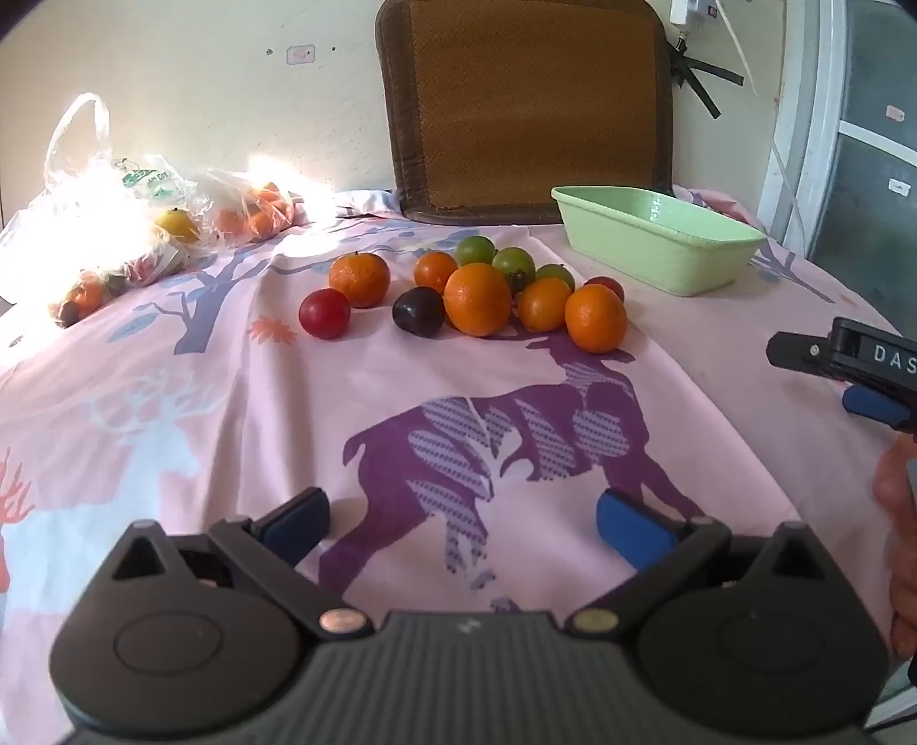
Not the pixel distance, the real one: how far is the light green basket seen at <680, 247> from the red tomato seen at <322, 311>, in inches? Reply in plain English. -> Going straight from the light green basket seen at <680, 247> to the red tomato seen at <322, 311> covers 9.6in.
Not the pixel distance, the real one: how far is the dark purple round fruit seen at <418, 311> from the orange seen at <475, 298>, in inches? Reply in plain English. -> Going straight from the dark purple round fruit seen at <418, 311> to the orange seen at <475, 298> covers 1.3in.
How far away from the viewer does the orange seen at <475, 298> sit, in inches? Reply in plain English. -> Measured from the camera, the orange seen at <475, 298> is 8.7in away.
